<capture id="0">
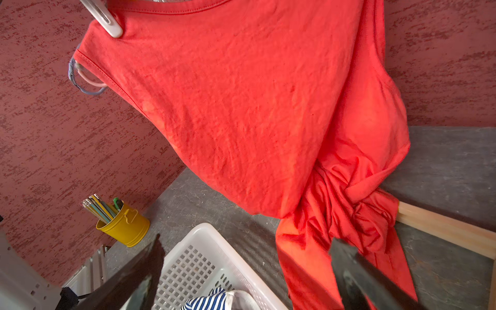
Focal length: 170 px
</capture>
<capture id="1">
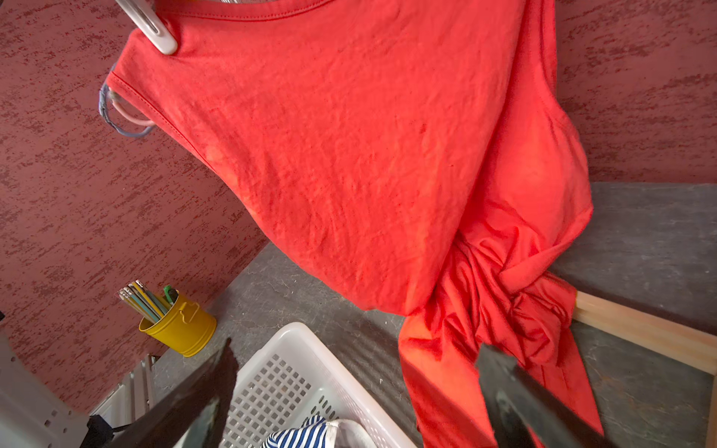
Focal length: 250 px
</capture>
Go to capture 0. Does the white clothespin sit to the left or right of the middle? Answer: left
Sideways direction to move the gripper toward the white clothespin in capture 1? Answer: left
